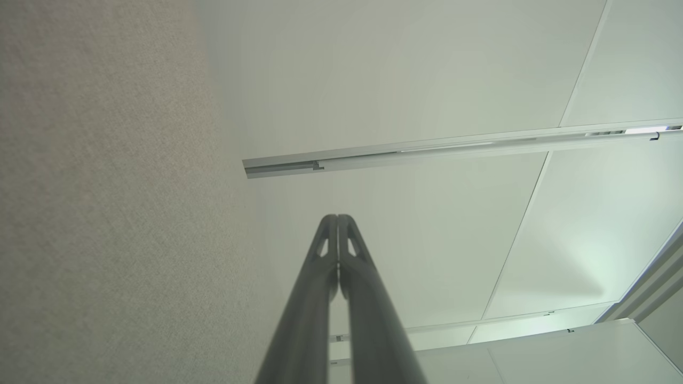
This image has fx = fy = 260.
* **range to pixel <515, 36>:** 625 mm.
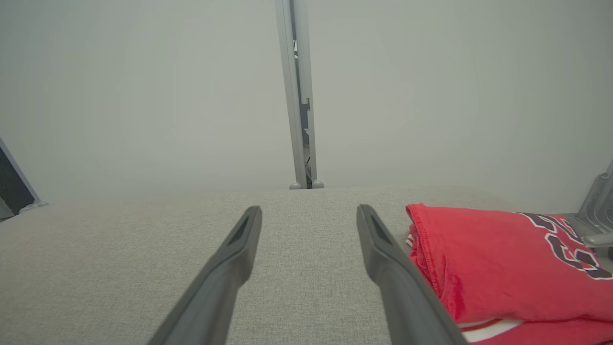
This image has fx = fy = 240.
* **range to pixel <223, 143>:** 760 mm.
